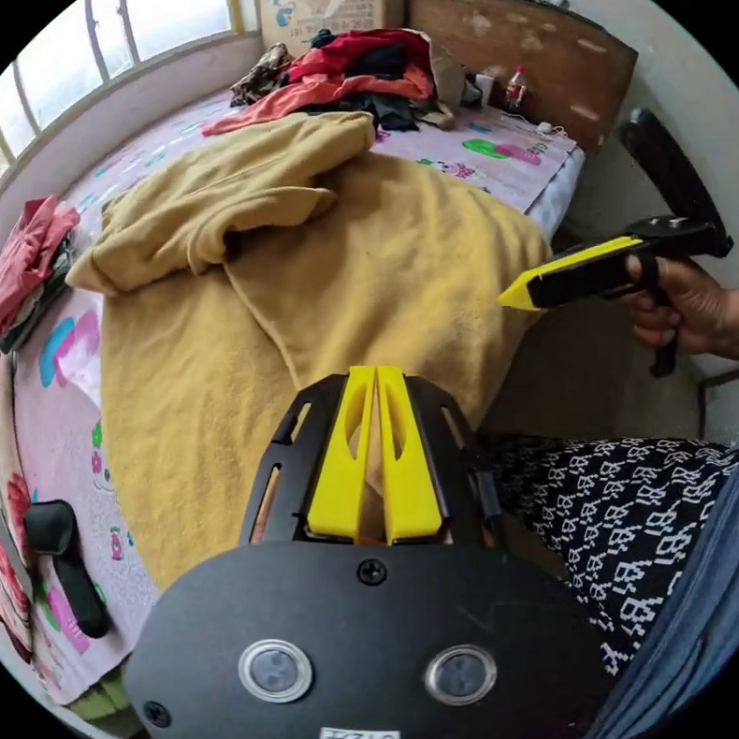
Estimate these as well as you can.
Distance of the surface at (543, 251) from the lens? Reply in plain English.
Relative to the camera, the surface at (543, 251) sits at a depth of 32.3 centimeters.
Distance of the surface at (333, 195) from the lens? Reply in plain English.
Relative to the camera, the surface at (333, 195) sits at a depth of 31.6 centimeters.
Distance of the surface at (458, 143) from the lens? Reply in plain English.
Relative to the camera, the surface at (458, 143) sits at a depth of 54.0 centimeters.
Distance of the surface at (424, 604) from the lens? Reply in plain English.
Relative to the camera, the surface at (424, 604) sits at a depth of 4.0 centimeters.
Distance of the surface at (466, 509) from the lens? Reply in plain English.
Relative to the camera, the surface at (466, 509) sits at a depth of 6.5 centimeters.
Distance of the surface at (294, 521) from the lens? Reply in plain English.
Relative to the camera, the surface at (294, 521) sits at a depth of 6.1 centimeters.
